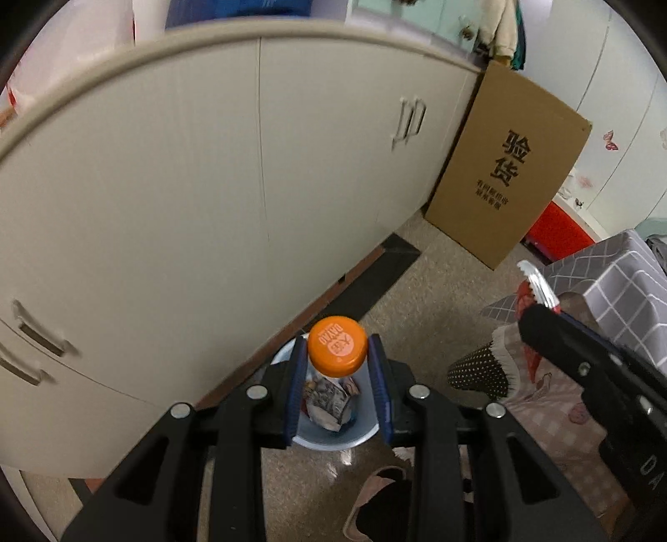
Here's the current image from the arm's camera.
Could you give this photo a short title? Gripper in a Cluttered Room
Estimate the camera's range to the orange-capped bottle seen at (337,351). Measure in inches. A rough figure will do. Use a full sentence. In camera coordinates, the orange-capped bottle seen at (337,351) has a depth of 4 inches.
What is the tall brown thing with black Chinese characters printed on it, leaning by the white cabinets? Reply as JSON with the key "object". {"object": "cardboard box"}
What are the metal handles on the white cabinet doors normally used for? They are used for pulling the cabinet doors open and pushing them shut.
